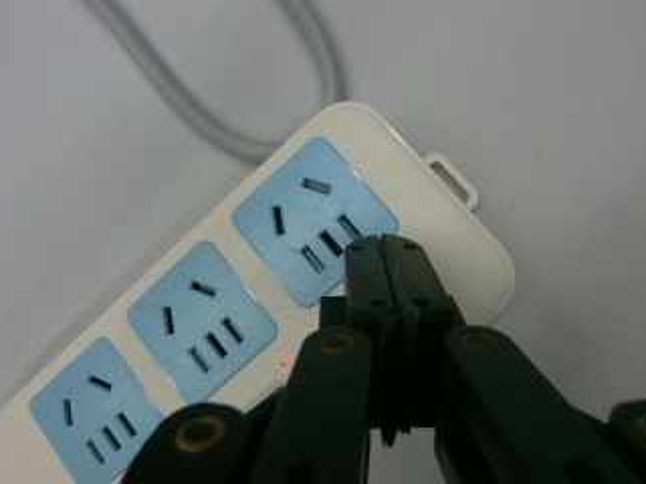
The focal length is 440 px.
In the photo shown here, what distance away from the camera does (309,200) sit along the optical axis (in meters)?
0.117

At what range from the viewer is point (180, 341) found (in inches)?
4.86

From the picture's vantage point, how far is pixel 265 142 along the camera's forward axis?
152 mm

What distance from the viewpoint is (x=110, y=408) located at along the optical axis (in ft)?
0.419

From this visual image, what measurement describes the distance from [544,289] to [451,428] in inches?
3.01

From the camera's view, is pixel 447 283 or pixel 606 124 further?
pixel 606 124

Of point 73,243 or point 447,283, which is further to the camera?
point 73,243

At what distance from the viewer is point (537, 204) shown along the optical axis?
132 millimetres

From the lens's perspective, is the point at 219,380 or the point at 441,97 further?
the point at 441,97

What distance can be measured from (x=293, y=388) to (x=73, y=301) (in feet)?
0.456

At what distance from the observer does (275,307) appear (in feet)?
0.386

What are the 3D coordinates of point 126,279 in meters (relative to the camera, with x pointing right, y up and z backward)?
(-0.071, -0.014, -0.163)

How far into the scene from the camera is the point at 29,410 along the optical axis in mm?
134

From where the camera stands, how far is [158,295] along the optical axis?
4.96 inches

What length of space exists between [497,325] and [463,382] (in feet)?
0.253

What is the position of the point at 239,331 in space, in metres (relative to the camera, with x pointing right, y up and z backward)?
(-0.022, -0.024, -0.120)

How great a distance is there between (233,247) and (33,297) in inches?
4.01

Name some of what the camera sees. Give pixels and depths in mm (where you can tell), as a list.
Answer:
- cable (194, 115)
- white power strip (200, 321): 122 mm
